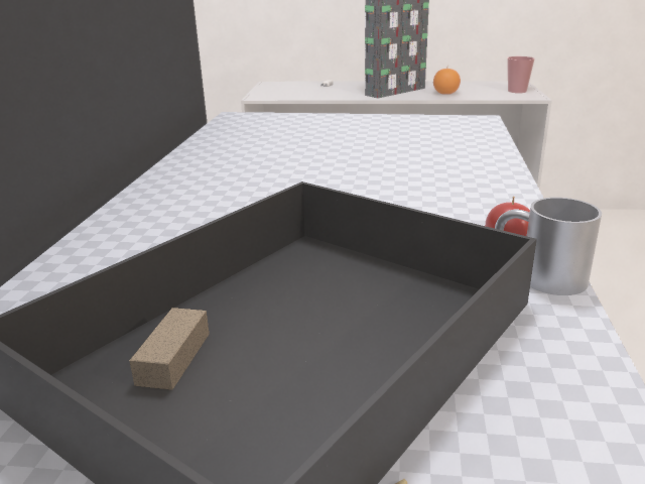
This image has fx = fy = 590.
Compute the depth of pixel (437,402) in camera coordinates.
46.3 cm

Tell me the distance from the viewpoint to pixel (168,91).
122.2 cm

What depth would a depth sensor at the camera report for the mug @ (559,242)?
59.8 cm

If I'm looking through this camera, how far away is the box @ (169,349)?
50.5 cm

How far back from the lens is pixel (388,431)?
39.8 cm

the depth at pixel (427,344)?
42.4 cm

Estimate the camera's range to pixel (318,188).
72.5 cm

